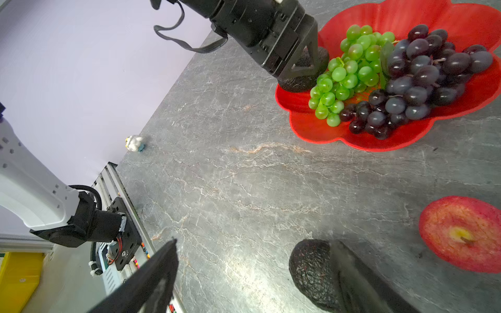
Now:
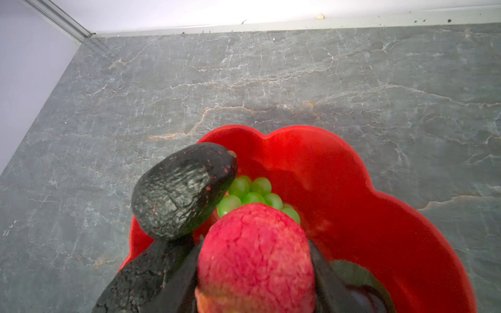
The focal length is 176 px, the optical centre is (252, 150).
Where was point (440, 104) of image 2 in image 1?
out of view
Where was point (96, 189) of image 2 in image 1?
[241, 79]
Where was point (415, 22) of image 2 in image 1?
out of view
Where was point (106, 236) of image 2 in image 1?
[250, 96]
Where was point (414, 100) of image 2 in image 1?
out of view
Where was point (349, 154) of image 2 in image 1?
out of view
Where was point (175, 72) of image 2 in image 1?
hidden
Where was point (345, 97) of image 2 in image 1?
out of view
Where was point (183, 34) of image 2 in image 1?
out of view
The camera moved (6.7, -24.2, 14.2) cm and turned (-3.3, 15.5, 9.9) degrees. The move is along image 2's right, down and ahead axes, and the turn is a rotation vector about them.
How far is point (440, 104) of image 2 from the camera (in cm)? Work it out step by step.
Match in image 1: out of view, so can't triangulate
Estimated depth ≈ 16.2 cm
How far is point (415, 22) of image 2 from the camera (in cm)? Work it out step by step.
Match in image 1: out of view, so can't triangulate
Estimated depth ≈ 19.7 cm
